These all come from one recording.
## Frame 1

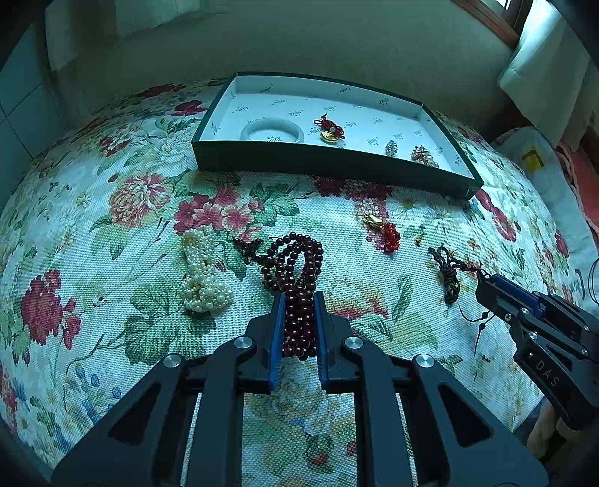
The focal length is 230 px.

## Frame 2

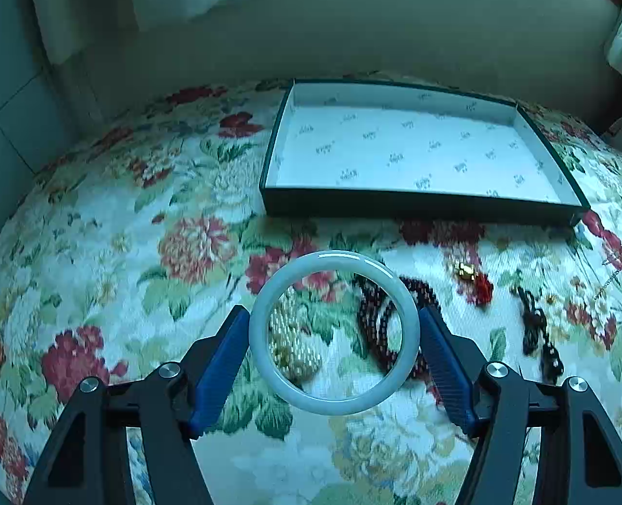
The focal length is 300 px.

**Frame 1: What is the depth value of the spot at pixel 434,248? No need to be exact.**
~19 centimeters

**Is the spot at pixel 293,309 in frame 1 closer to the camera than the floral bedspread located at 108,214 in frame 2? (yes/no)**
yes

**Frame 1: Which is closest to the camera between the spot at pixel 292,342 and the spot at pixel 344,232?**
the spot at pixel 292,342

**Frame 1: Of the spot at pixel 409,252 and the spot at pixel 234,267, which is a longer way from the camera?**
the spot at pixel 409,252

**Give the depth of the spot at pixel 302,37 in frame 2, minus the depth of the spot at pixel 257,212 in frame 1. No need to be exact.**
26 centimeters

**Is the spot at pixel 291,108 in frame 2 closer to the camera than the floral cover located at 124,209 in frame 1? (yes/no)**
no

